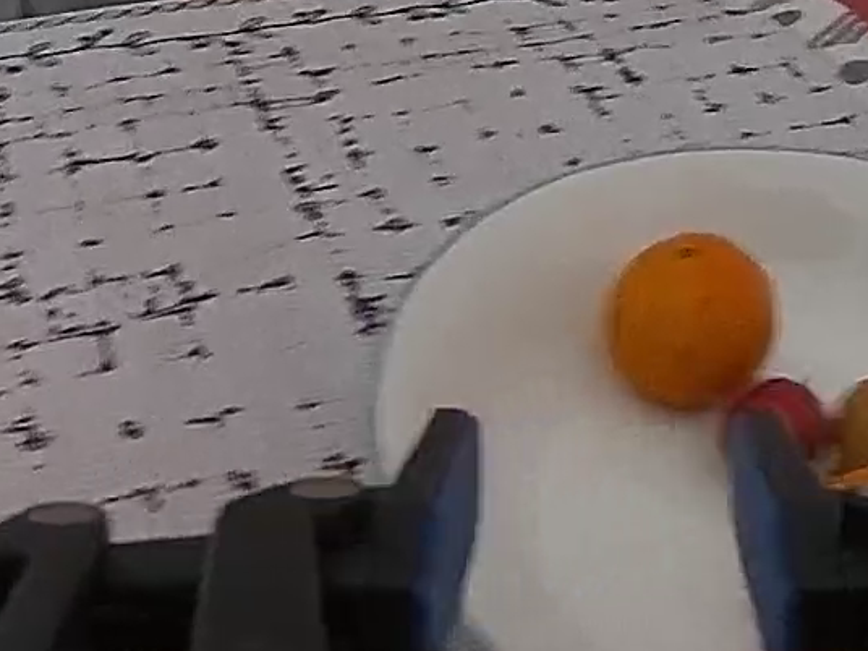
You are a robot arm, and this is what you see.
- Reading the photo right to left like a line of Arabic text, do you come to the small orange fruit near <690, 310> after or before the photo's centre?
= before
- If the image were rotated 180 degrees, which side would the small orange fruit near <690, 310> be on, right or left?
= left
